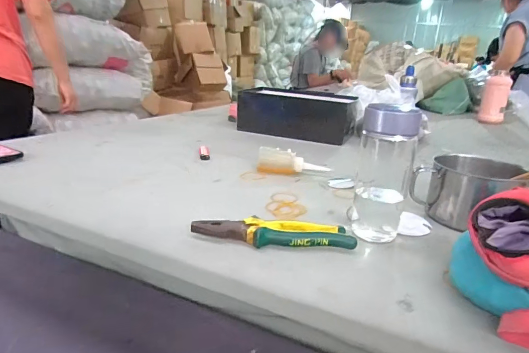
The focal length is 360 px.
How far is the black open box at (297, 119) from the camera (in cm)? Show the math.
Edge pixels: (237, 105), (356, 122)
Real size across the view: about 34.9 cm
Size in pixels = sqrt((356 - 237)^2 + (122 - 105)^2) = 120 px
Distance from the camera = focal length * real size / size in pixels = 360 * 34.9 / 120 = 104.7 cm
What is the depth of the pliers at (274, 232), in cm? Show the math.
Edge pixels: (190, 231), (352, 235)
Real size across the view: about 20.7 cm
Size in pixels = sqrt((352 - 190)^2 + (235 - 231)^2) = 162 px
Distance from the camera = focal length * real size / size in pixels = 360 * 20.7 / 162 = 46.0 cm
